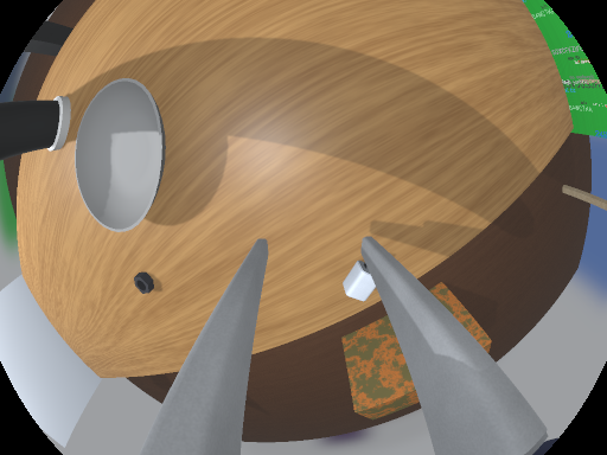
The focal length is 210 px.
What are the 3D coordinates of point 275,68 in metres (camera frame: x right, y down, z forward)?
(-0.024, -0.137, 0.140)

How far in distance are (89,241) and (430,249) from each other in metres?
0.477

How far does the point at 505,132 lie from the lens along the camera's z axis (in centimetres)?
14.7

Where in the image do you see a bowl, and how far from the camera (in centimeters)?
(120, 154), 15.5 centimeters

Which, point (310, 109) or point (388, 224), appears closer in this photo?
point (310, 109)

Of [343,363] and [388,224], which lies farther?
[343,363]

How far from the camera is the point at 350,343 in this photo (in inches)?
49.01

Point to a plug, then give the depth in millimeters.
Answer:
(359, 282), 183 millimeters

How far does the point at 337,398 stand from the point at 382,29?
2.721 m

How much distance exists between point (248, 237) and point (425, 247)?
7.35 inches

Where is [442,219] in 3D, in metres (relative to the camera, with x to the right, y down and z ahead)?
(0.150, -0.008, 0.188)

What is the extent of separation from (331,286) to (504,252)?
6.206ft

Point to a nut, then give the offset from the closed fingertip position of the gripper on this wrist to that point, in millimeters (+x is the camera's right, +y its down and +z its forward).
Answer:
[147,282], offset (-205, 59, 86)

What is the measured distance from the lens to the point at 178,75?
0.135 m

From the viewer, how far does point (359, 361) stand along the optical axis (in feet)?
3.504

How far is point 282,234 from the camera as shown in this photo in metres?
0.192

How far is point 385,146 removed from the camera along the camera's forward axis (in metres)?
0.164

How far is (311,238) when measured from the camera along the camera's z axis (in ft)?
0.636

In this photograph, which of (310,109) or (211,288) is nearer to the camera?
(310,109)

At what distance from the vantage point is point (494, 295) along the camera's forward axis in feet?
4.234
